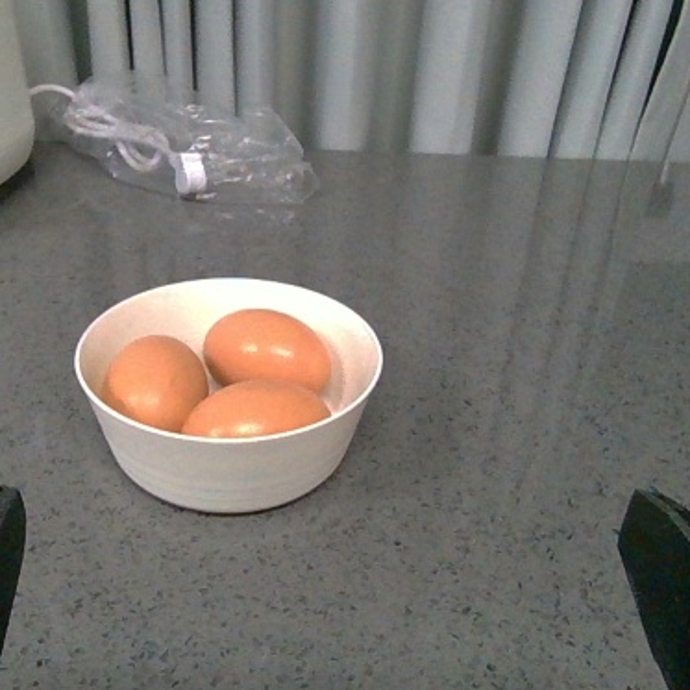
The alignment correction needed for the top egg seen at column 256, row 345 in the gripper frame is 0.007 meters to the left and 0.083 meters down.
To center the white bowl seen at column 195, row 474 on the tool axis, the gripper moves 0.027 meters to the left and 0.094 meters down.
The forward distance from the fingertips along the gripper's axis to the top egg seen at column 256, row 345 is 0.188 meters.
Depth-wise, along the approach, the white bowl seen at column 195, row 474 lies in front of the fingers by 0.120 meters.
